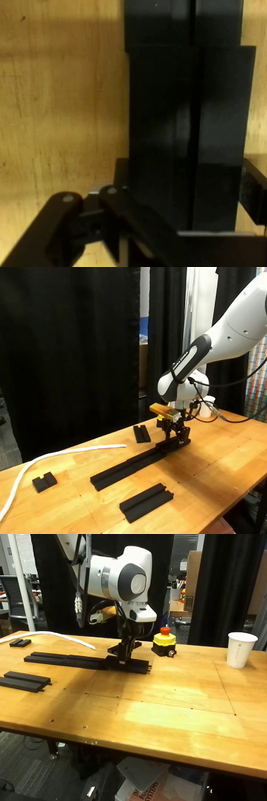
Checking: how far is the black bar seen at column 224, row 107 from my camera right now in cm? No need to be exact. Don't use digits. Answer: fourteen centimetres
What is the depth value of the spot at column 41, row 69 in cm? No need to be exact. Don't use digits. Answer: seventeen centimetres
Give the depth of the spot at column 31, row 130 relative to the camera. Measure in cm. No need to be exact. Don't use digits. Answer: seventeen centimetres
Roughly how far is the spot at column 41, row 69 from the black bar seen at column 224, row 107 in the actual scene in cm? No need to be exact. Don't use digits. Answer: eleven centimetres
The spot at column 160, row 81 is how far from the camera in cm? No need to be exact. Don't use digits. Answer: fourteen centimetres
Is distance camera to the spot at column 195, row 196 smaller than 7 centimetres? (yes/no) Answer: no
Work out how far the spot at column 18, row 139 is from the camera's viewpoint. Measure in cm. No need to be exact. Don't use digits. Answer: eighteen centimetres
